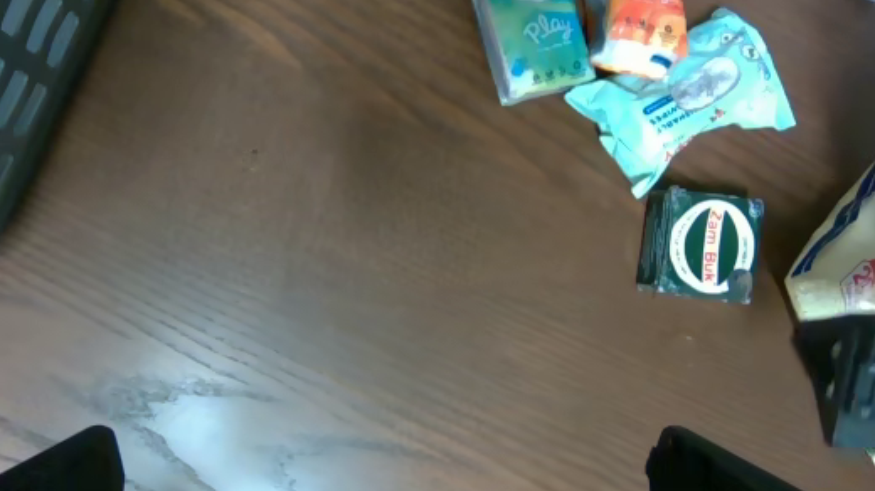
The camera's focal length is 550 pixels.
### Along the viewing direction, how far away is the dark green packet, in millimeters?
That's 322 mm.

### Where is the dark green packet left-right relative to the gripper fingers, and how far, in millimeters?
My estimate is 190 mm right.

